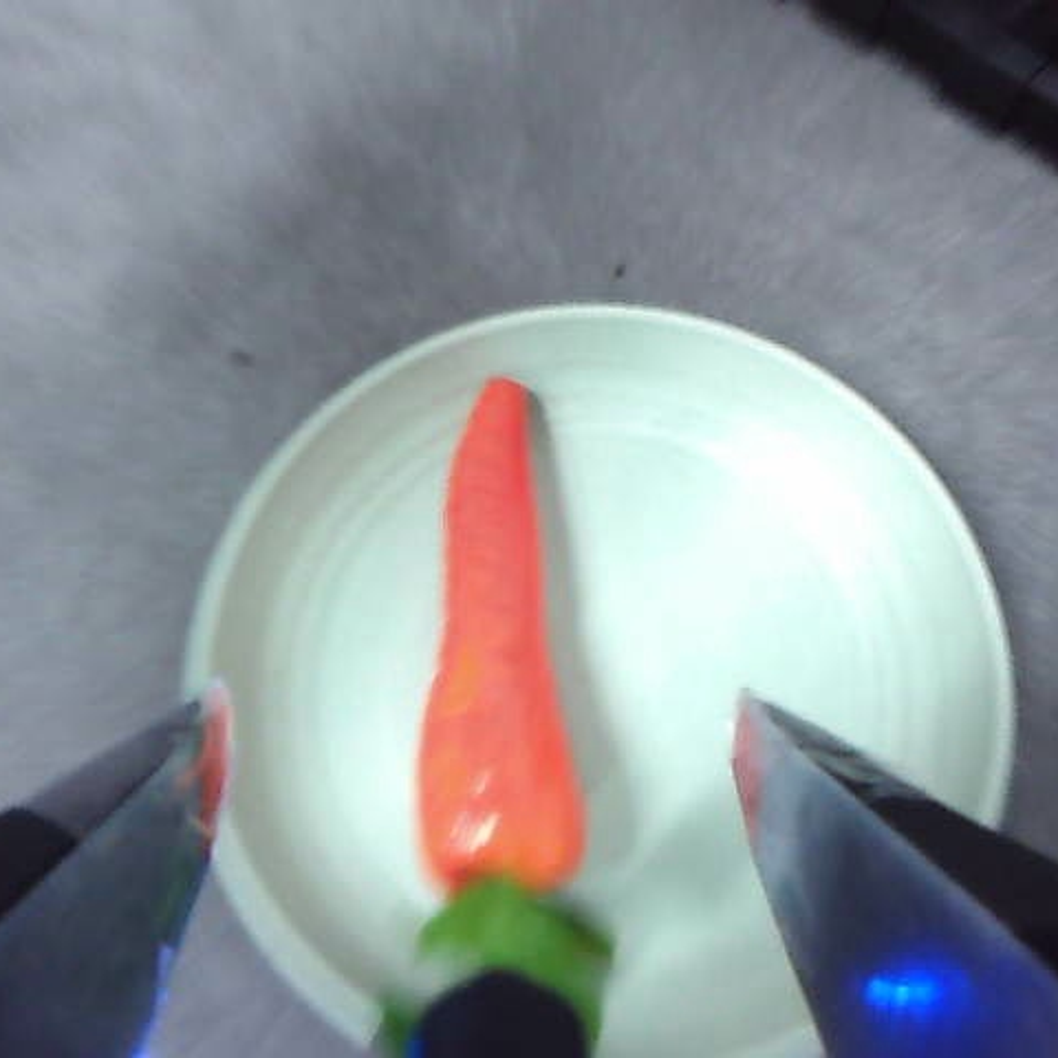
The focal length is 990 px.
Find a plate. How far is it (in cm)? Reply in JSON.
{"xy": [748, 534], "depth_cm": 27.0}
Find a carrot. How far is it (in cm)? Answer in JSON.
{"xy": [499, 792], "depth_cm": 22.4}
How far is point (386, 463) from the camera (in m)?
0.294
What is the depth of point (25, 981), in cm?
8.3
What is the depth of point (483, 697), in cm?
24.1
